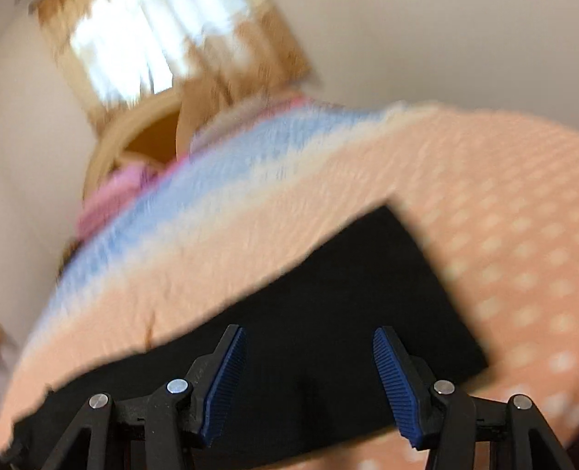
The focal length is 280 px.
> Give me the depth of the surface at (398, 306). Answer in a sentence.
The surface at (398, 306) lies at roughly 5.4 inches from the camera.
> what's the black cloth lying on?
on top of the bed
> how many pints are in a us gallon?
8 pints
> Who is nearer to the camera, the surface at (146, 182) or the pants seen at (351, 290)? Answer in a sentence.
Of the surface at (146, 182) and the pants seen at (351, 290), the camera is closer to the pants seen at (351, 290).
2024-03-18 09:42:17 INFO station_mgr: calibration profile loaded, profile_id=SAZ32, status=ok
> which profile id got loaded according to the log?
the loaded profile id is SAZ32.
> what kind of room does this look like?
a bedroom
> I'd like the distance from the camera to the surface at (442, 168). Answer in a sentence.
The distance between the camera and the surface at (442, 168) comes out to 8.5 inches.
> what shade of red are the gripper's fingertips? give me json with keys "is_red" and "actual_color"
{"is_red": false, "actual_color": "blue"}
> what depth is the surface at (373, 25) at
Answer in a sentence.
The camera sees the surface at (373, 25) at a depth of 53.6 inches.
